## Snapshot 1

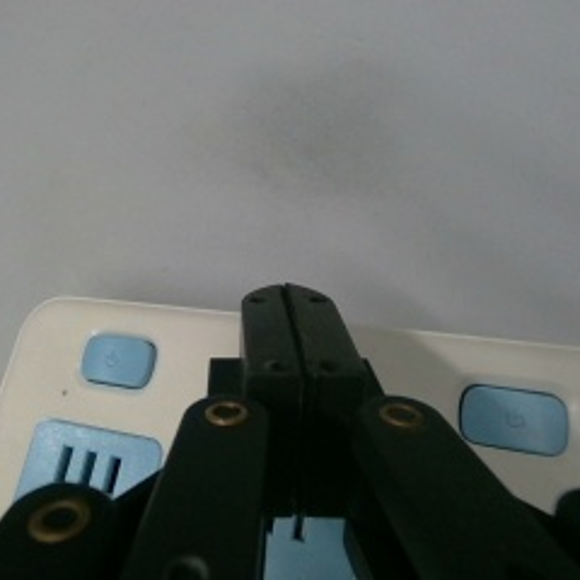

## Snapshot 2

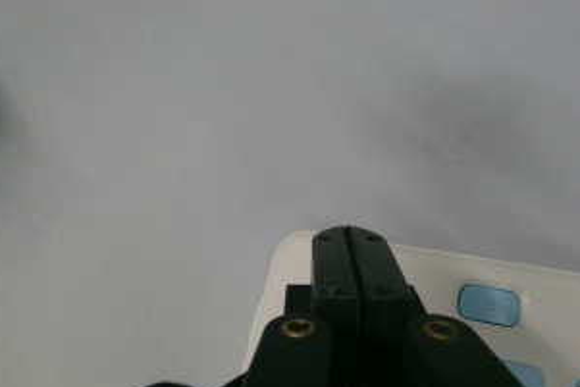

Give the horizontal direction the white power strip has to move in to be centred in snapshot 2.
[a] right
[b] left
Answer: b
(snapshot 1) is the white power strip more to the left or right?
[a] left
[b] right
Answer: a
